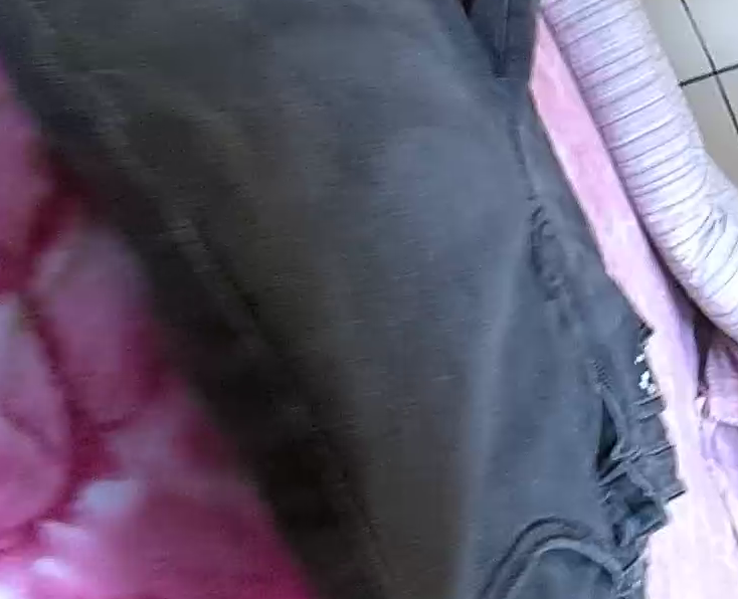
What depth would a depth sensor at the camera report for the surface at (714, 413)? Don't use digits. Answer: Eighty-seven centimetres
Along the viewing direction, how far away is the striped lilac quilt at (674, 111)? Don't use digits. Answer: Eighty-eight centimetres
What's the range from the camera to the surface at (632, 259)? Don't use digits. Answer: Eighty centimetres
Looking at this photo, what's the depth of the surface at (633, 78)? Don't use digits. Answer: Eighty-four centimetres
